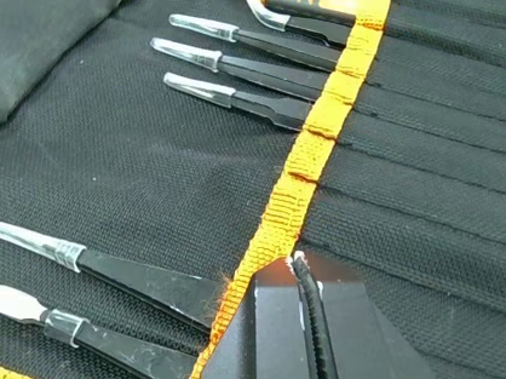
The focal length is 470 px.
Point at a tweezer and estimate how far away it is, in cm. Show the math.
Pixel: (304, 84)
Edges: (172, 56), (322, 88)
Size in pixels = sqrt((322 - 172)^2 + (88 - 56)^2) = 153 px
Actual size: about 5.0 cm
Distance from the camera = focal length * actual size / size in pixels = 470 * 5.0 / 153 = 15.4 cm
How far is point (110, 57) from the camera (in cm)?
15.6
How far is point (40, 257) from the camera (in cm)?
11.4
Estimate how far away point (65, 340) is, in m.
0.098
